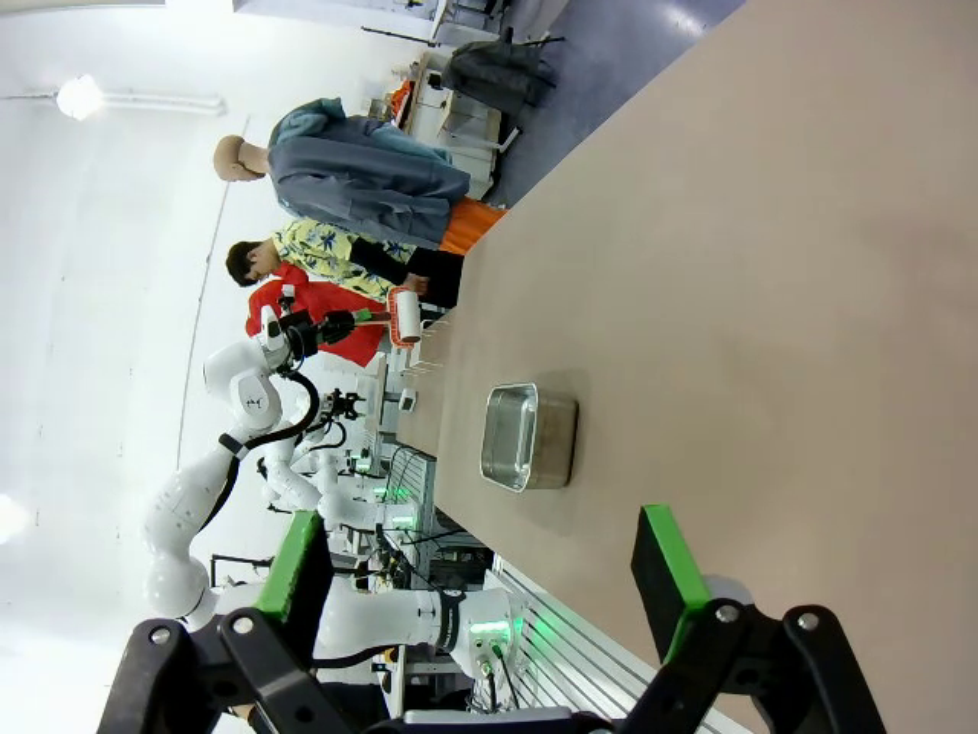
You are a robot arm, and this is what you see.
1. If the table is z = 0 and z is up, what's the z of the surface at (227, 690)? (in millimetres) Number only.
308
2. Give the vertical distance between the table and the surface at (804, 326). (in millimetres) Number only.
0
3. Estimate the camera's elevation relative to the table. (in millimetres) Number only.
295
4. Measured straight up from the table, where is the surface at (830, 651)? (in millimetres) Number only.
199
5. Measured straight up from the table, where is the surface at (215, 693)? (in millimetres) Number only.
310
